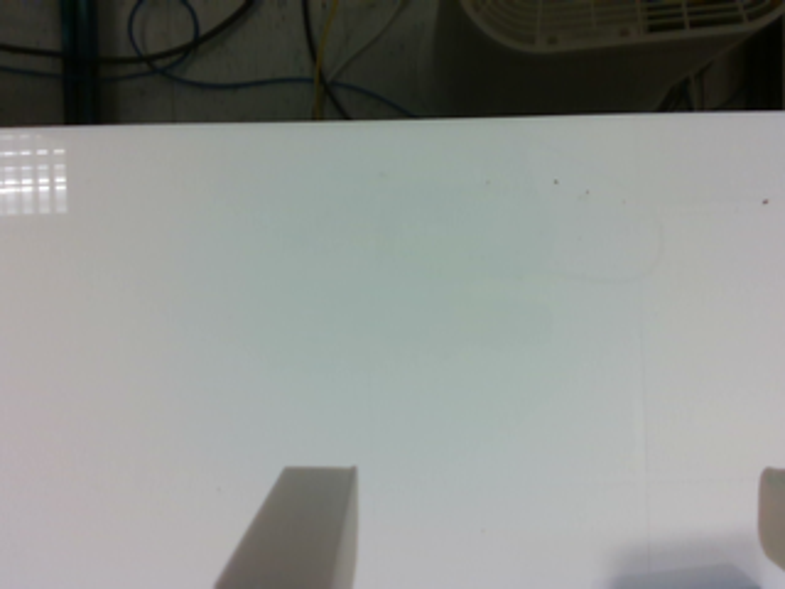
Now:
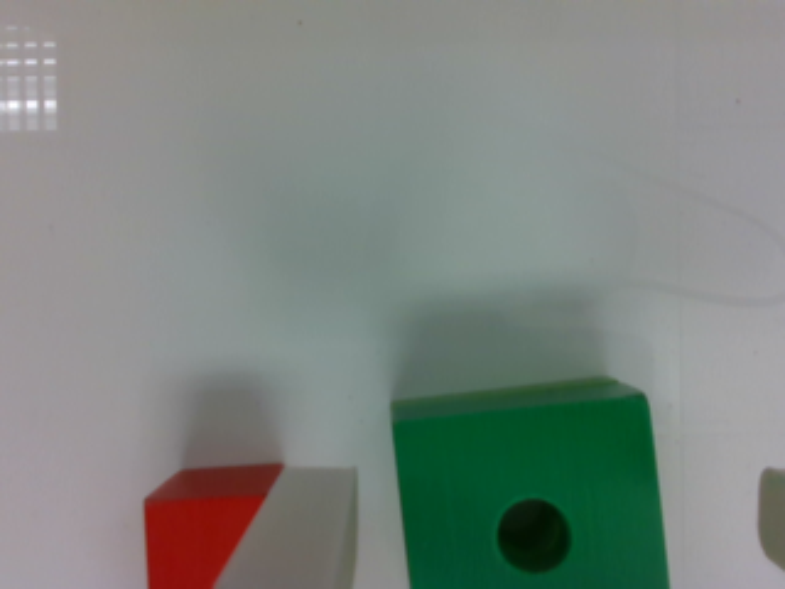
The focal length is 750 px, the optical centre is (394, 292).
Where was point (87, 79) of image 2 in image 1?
[92, 529]
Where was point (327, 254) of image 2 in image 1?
out of view
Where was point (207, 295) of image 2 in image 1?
out of view
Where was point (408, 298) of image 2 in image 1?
out of view
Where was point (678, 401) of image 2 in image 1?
out of view
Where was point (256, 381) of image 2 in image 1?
out of view
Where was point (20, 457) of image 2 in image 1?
out of view
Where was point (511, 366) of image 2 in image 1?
out of view
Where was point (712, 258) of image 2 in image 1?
out of view
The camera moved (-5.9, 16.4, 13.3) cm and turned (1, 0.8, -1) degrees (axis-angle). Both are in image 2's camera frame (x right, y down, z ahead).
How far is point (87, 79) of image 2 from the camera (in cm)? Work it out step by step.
Same point in image 1: (92, 529)
Lens distortion: small
Without the rotation = (92, 529) rotated by (-1, -0.8, 1) degrees = (74, 539)
Parallax in y = 539 − 79 = 460 px
Pixels from centre = 539 − 292 = 247 px
Depth = (focal length × move down − pixels from centre × move ahead) / parallax = (750 × 16.4 − 247 × 13.3) / 460 = (12300 − 3285.1) / 460 = 9014.9 / 460 = 19.6 cm
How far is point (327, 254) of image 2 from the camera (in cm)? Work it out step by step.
Same point in image 1: out of view, so can't triangulate
Depth ≈ 20.1 cm
